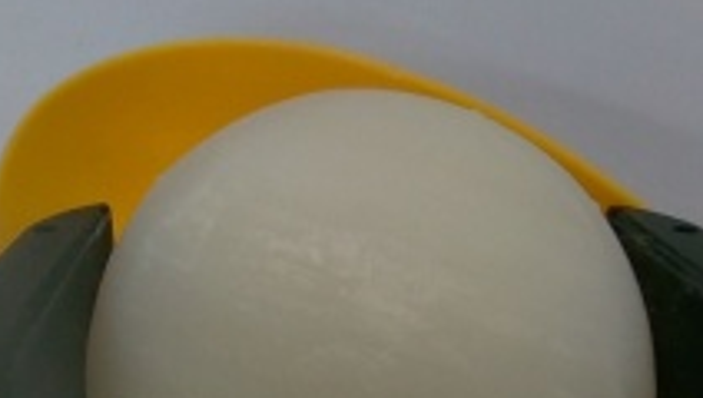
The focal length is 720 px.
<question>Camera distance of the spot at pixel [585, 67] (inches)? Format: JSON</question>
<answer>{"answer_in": 6.7}</answer>
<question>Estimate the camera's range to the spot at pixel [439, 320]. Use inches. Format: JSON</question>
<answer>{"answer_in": 2.7}</answer>
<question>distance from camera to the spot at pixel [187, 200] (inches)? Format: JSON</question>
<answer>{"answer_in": 3.0}</answer>
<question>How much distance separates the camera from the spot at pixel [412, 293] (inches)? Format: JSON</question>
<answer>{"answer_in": 2.7}</answer>
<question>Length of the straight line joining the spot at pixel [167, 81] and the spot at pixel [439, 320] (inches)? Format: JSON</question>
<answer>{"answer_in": 3.0}</answer>
